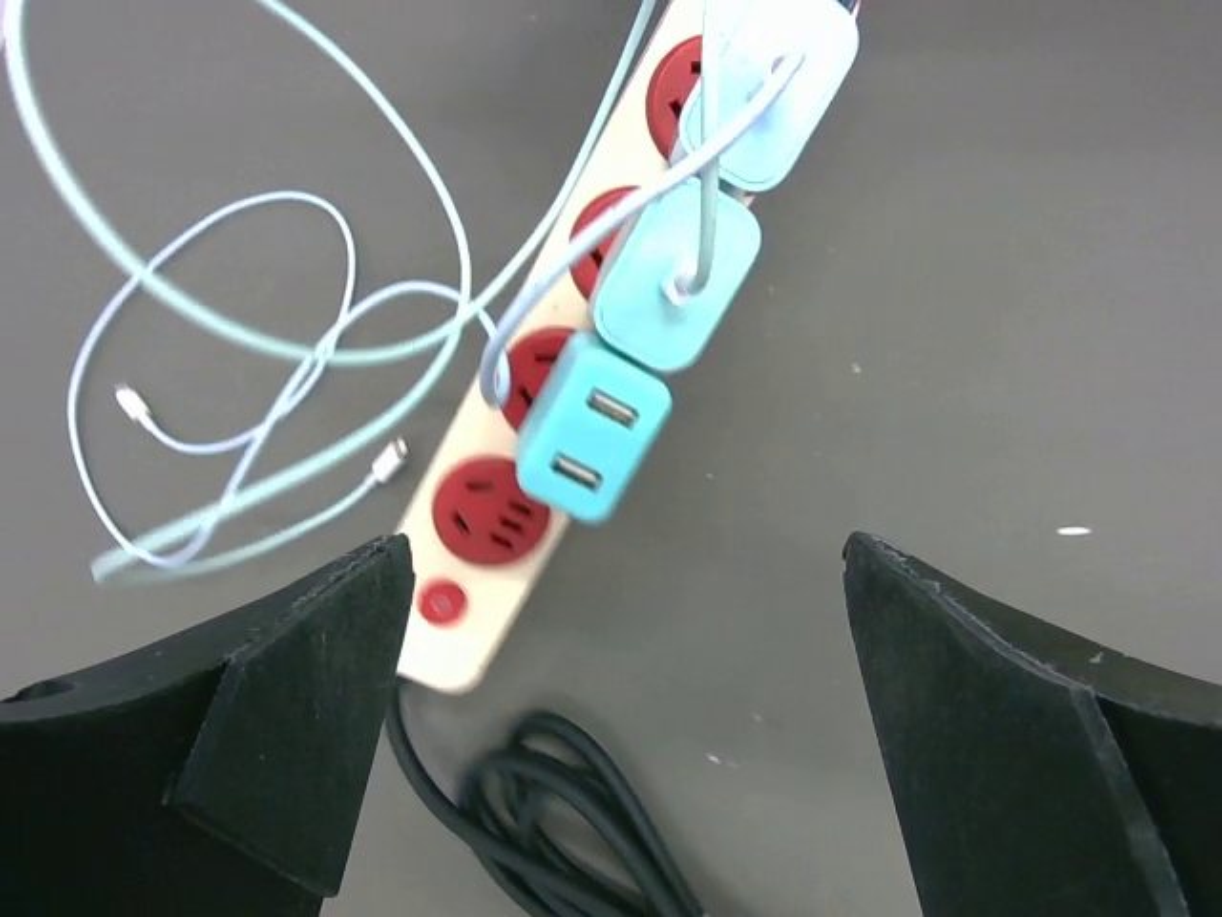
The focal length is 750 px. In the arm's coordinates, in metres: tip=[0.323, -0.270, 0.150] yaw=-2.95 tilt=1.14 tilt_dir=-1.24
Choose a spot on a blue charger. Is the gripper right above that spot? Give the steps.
Blue charger: at (596, 419)
Spot straight below the gripper: (731, 596)
Error right in the picture ≈ -0.010 m
Error up in the picture ≈ 0.032 m
Picture right, in the arm's axes = (cos(yaw), sin(yaw)) = (cos(-2.95), sin(-2.95)) = (-0.982, -0.190)
Picture up, in the arm's axes = (-sin(yaw), cos(yaw)) = (0.190, -0.982)
Move = error right × picture right + error up × picture up = -0.010 × (-0.982, -0.190) + 0.032 × (0.190, -0.982) = (0.016, -0.030) m
New position = tip + move = (0.323, -0.270) + (0.016, -0.030) = (0.339, -0.300) m
Length of the move = √(0.016² + (-0.030)²) = 0.034 m
Lined up (within 0.02 m)? 0.034 ≥ 0.02, so no
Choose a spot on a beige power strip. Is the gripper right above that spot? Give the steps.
Beige power strip: at (468, 602)
Spot straight below the gripper: (731, 596)
Error right in the picture ≈ -0.075 m
Error up in the picture ≈ -0.005 m
Picture right, in the arm's axes = (cos(yaw), sin(yaw)) = (cos(-2.95), sin(-2.95)) = (-0.982, -0.190)
Picture up, in the arm's axes = (-sin(yaw), cos(yaw)) = (0.190, -0.982)
Move = error right × picture right + error up × picture up = -0.075 × (-0.982, -0.190) + (-0.005) × (0.190, -0.982) = (0.073, 0.019) m
New position = tip + move = (0.323, -0.270) + (0.073, 0.019) = (0.396, -0.251) m
Length of the move = √(0.073² + 0.019²) = 0.075 m
Lined up (within 0.02 m)? 0.075 ≥ 0.02, so no
